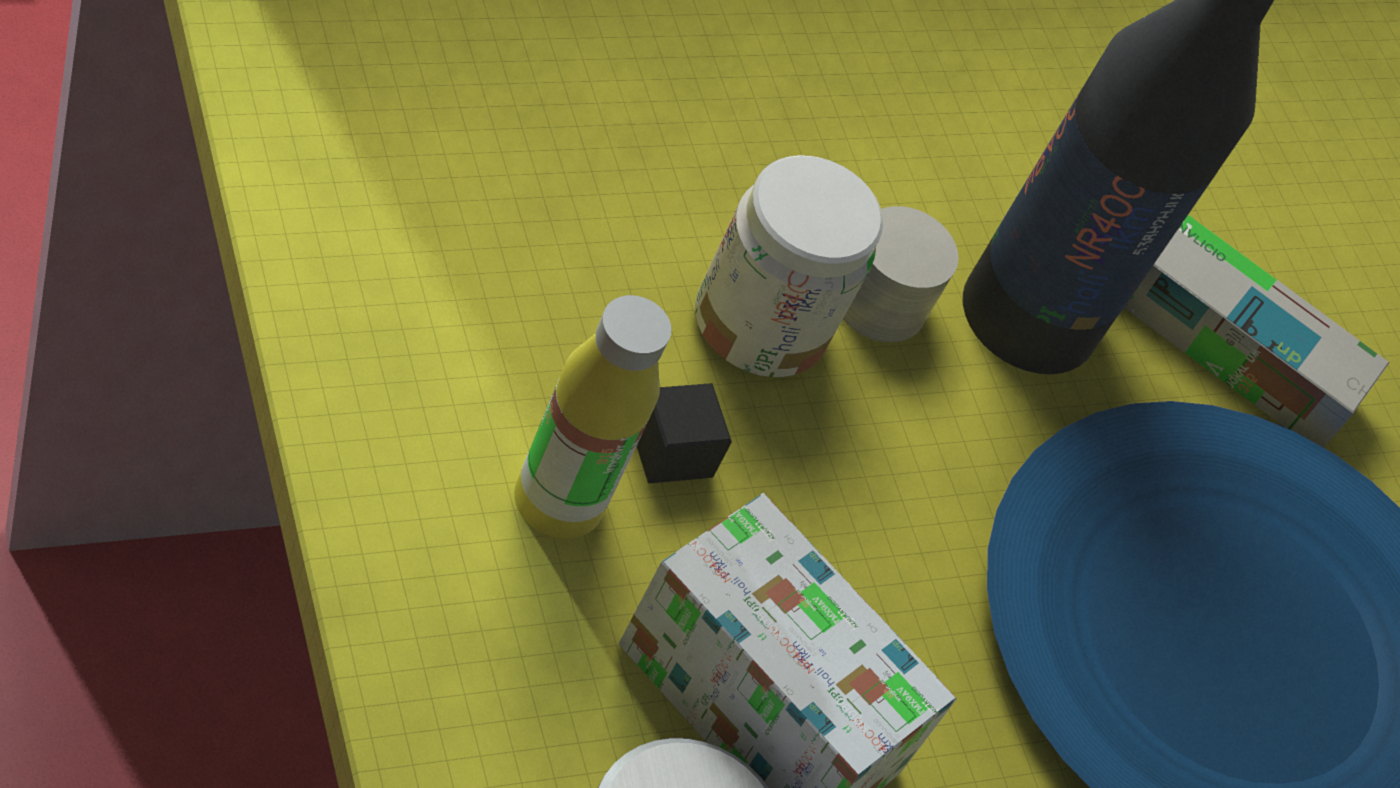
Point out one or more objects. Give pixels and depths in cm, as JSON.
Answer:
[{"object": "jar", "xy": [789, 266], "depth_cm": 119.9}]

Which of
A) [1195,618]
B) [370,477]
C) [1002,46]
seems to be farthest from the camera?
[1002,46]

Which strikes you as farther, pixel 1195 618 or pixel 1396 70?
pixel 1396 70

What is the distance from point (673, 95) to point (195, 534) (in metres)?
0.84

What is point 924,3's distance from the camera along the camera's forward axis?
145.6 centimetres

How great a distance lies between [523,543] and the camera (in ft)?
3.85

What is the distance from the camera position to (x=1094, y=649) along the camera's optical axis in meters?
1.22

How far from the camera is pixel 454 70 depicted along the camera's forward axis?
4.351 ft

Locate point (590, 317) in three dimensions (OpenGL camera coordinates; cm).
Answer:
(-5.4, 3.8, -125.9)

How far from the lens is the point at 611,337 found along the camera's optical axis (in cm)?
107.5

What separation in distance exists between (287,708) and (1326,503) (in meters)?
0.95

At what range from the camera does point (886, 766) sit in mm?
1105

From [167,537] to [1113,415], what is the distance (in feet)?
3.24

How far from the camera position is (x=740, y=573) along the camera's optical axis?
3.630 ft

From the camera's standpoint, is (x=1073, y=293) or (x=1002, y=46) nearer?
(x=1073, y=293)

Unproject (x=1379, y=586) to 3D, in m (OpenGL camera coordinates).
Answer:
(0.343, -0.097, -1.291)

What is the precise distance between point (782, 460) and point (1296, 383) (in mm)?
284

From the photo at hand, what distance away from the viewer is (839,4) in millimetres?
1436
